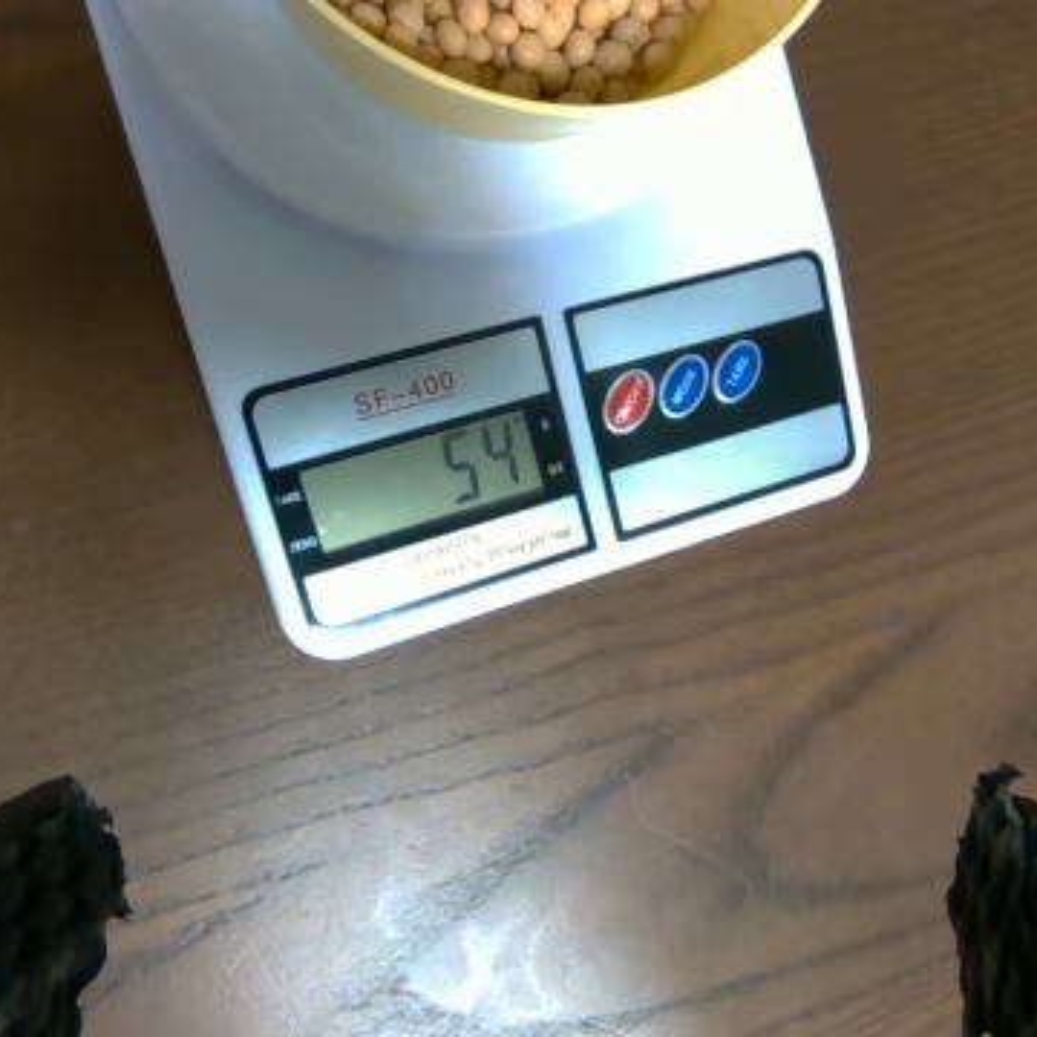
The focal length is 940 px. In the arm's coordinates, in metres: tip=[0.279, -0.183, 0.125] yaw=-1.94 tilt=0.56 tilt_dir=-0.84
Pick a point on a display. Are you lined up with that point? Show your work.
Display: pixel (436, 476)
Going straight down, the gripper lands at: (387, 678)
Gap right in the image ≈ 0.008 m
Gap up in the image ≈ 0.047 m
Image right, in the arm's axes = (cos(yaw), sin(yaw)) = (cos(-1.94), sin(-1.94)) = (-0.361, -0.933)
Image up, in the arm's axes = (-sin(yaw), cos(yaw)) = (0.933, -0.361)
Move = gap right · image right + gap up · image up = 0.008 · (-0.361, -0.933) + 0.047 · (0.933, -0.361) = (0.041, -0.024) m
Goal = tip + move = (0.279, -0.183) + (0.041, -0.024) = (0.320, -0.207) m
Distance to move = √(0.041² + (-0.024)²) = 0.048 m
Lined up (within 0.02 m)? 0.048 ≥ 0.02, so no
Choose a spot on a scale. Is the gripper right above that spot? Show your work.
Scale: pixel (519, 329)
Going straight down, the gripper lands at: (387, 678)
Gap right in the image ≈ 0.025 m
Gap up in the image ≈ 0.080 m
Image right, in the arm's axes = (cos(yaw), sin(yaw)) = (cos(-1.94), sin(-1.94)) = (-0.361, -0.933)
Image up, in the arm's axes = (-sin(yaw), cos(yaw)) = (0.933, -0.361)
Move = gap right · image right + gap up · image up = 0.025 · (-0.361, -0.933) + 0.080 · (0.933, -0.361) = (0.066, -0.052) m
Goal = tip + move = (0.279, -0.183) + (0.066, -0.052) = (0.345, -0.235) m
Distance to move = √(0.066² + (-0.052)²) = 0.084 m
Lined up (within 0.02 m)? 0.084 ≥ 0.02, so no
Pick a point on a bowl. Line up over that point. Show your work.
Bowl: pixel (410, 96)
Going straight down, the gripper lands at: (387, 678)
Gap right in the image ≈ -0.007 m (measured parallel to the ground, though from here the point appears right of the landing spot)
Gap up in the image ≈ 0.104 m
Image right, in the arm's axes = (cos(yaw), sin(yaw)) = (cos(-1.94), sin(-1.94)) = (-0.361, -0.933)
Image up, in the arm's axes = (-sin(yaw), cos(yaw)) = (0.933, -0.361)
Move = gap right · image right + gap up · image up = -0.007 · (-0.361, -0.933) + 0.104 · (0.933, -0.361) = (0.100, -0.031) m
Goal = tip + move = (0.279, -0.183) + (0.100, -0.031) = (0.379, -0.214) m
Distance to move = √(0.100² + (-0.031)²) = 0.105 m
Already lined up (within 0.02 m)? 0.105 ≥ 0.02, so no
